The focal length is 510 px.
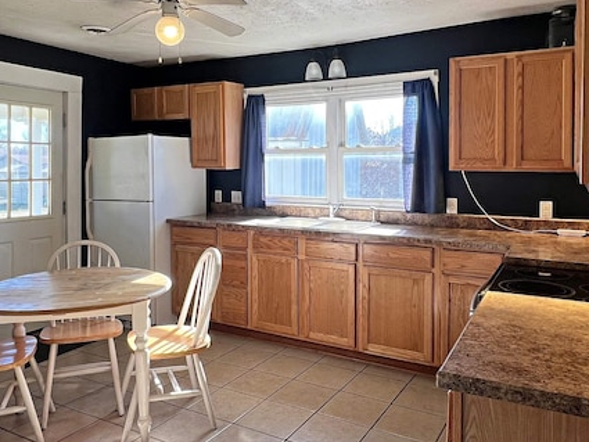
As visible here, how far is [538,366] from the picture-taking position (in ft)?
4.04

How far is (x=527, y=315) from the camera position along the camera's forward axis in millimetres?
1654

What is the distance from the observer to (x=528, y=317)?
1.63m

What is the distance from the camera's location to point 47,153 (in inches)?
170

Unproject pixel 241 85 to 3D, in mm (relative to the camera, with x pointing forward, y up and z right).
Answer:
(4612, 1237, -480)

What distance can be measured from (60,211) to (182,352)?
8.16ft

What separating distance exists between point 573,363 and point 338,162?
3128mm

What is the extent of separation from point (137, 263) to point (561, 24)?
11.7 feet

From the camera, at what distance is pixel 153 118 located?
4.89 metres

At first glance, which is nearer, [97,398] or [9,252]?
[97,398]

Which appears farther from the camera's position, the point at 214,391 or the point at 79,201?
the point at 79,201

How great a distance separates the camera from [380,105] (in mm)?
4047

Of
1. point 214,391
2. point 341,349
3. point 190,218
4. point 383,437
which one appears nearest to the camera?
point 383,437

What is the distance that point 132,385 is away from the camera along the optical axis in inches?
125

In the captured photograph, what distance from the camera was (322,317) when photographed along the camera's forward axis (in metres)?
3.75

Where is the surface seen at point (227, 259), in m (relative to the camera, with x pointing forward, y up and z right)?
(4.13, -0.31, -0.54)

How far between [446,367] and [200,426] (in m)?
1.85

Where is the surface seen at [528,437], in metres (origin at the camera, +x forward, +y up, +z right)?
(1.17, -0.48, 0.52)

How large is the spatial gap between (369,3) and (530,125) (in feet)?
4.10

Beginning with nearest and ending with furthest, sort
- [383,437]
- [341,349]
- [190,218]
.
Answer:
[383,437] → [341,349] → [190,218]

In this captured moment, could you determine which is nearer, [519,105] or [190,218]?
[519,105]

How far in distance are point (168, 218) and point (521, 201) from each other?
9.16 feet

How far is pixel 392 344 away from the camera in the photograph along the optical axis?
137 inches
